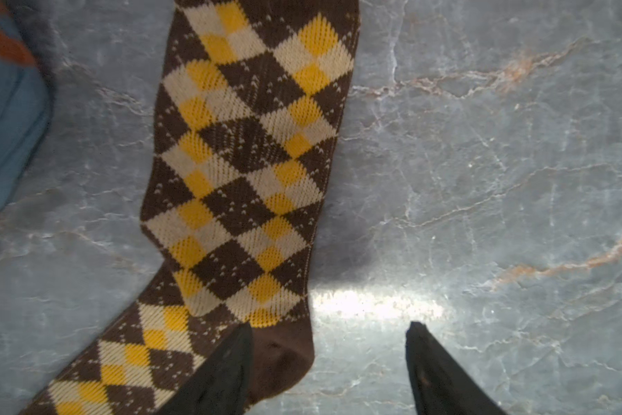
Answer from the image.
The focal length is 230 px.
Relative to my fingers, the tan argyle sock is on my left.
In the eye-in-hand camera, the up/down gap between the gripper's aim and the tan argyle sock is 3.7 inches up.
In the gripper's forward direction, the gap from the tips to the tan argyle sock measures 2.0 inches.
